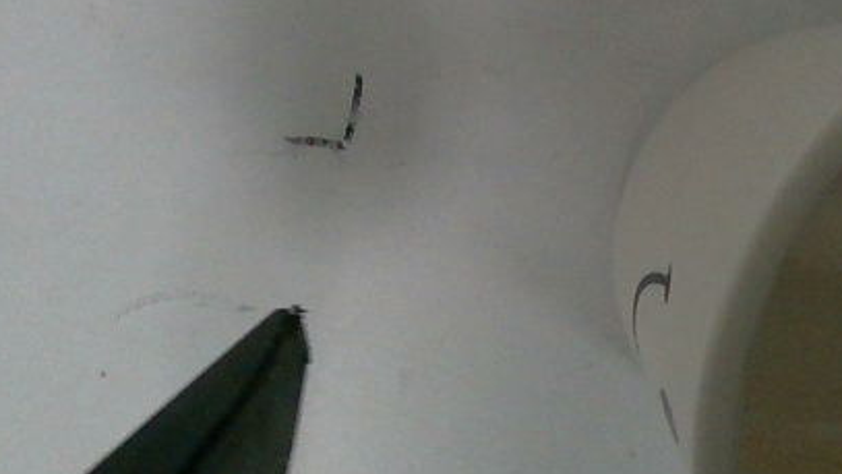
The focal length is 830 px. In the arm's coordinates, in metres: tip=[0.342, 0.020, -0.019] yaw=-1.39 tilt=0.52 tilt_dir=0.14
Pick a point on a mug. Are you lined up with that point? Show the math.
Mug: pixel (756, 243)
Spot straight below the gripper: (541, 238)
Offset right in the picture ≈ 0.015 m
Offset up in the picture ≈ 0.010 m
Picture right, in the arm's axes = (cos(yaw), sin(yaw)) = (cos(-1.39), sin(-1.39)) = (0.180, -0.984)
Picture up, in the arm's axes = (-sin(yaw), cos(yaw)) = (0.984, 0.180)
Move = offset right · picture right + offset up · picture up = 0.015 · (0.180, -0.984) + 0.010 · (0.984, 0.180) = (0.013, -0.013) m
Goal = tip + move = (0.342, 0.020) + (0.013, -0.013) = (0.355, 0.007) m
Length of the move = √(0.013² + (-0.013)²) = 0.018 m
Lined up (within 0.02 m)? 0.018 < 0.02, so yes
